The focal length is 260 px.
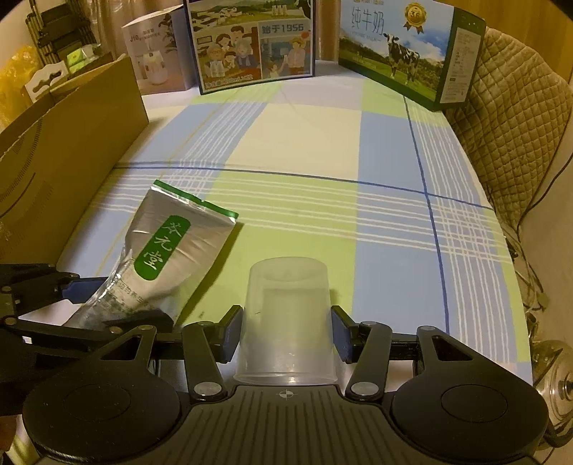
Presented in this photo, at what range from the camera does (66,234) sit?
0.23 meters

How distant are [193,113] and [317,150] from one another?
0.734 ft

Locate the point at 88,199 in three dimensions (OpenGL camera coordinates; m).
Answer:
(-0.244, 0.059, -0.263)

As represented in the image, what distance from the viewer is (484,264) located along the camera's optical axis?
197 mm

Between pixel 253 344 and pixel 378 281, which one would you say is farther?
pixel 378 281

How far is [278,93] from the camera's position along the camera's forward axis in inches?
15.88

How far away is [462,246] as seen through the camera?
0.21 meters

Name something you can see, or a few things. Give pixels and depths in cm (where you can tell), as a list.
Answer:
- pouch [168, 258]: 17.3 cm
- humidifier box [154, 57]: 38.4 cm
- upside-down clear plastic cup [288, 318]
- open cardboard box [61, 157]
- quilted cushion [516, 118]

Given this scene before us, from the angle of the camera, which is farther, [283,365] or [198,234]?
[198,234]

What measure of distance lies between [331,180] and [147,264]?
189mm

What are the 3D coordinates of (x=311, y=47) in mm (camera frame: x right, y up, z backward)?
(46, 373, -397)

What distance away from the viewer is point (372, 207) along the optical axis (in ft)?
0.79

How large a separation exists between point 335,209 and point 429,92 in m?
0.32

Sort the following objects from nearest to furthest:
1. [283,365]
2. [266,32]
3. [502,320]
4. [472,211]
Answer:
[283,365]
[502,320]
[472,211]
[266,32]

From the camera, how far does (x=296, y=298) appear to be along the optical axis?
0.13 meters

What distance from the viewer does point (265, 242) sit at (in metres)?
0.22

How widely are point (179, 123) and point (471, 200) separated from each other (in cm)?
41.4

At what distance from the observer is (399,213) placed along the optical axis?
23.5cm
